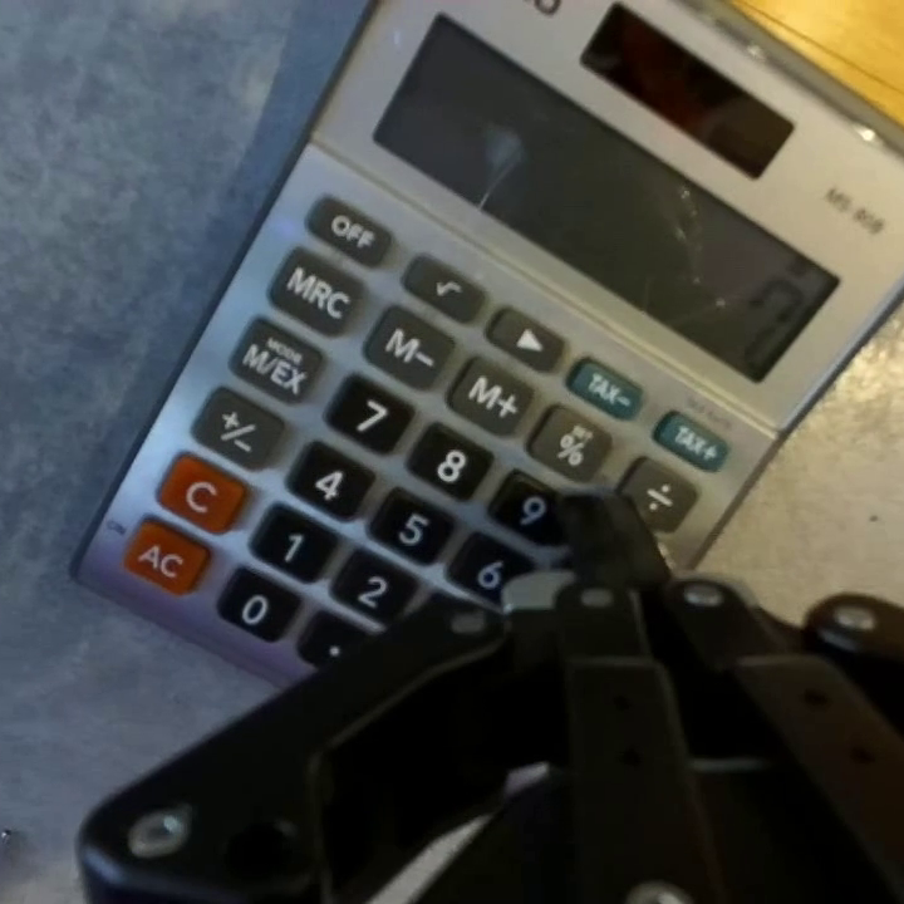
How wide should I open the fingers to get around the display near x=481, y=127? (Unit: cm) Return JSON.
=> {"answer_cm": 2}
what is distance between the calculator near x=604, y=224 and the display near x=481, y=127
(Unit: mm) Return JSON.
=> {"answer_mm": 27}
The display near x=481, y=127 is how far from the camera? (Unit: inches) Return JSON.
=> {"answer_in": 6}
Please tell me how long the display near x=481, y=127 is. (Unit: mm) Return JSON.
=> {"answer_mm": 83}
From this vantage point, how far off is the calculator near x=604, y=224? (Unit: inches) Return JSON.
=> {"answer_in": 6}
